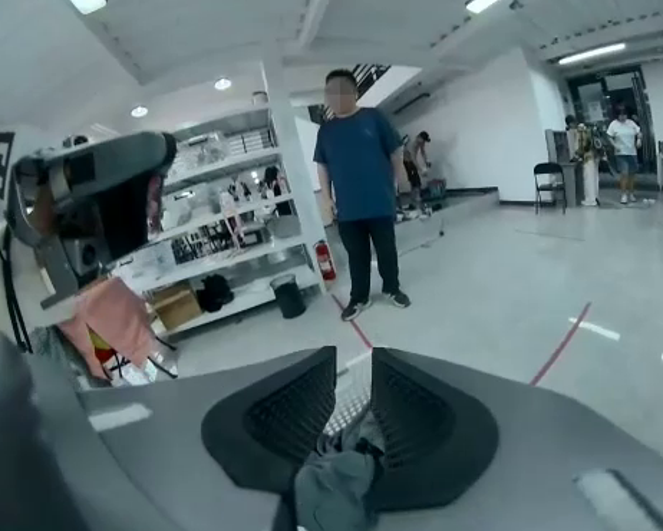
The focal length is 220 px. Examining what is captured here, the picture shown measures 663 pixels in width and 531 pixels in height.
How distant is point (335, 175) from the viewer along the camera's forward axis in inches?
55.12

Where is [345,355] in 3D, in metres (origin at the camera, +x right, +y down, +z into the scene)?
(0.078, 0.572, 1.344)

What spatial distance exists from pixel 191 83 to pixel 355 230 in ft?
8.48

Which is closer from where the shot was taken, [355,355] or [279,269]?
[355,355]

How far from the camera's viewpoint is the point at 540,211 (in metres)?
2.44

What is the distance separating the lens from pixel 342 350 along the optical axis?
4.552 ft

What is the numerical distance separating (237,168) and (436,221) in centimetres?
274.9

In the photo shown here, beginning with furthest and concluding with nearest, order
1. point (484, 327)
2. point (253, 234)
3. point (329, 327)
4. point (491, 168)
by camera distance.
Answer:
point (491, 168) > point (253, 234) > point (329, 327) > point (484, 327)

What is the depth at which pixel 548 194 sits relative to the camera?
8.135ft

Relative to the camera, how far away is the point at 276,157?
6.743ft

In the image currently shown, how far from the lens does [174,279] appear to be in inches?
74.30

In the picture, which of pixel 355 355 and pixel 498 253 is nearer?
pixel 355 355

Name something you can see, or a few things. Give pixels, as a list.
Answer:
- dark grey garment (330, 497)

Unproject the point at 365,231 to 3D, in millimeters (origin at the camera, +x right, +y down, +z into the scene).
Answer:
(238, -240, 1521)

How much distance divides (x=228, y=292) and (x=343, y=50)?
3.27m

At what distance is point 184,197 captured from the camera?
1.72 metres

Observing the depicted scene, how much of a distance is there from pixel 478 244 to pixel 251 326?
259.8 centimetres

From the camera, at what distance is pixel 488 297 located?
4.369 ft
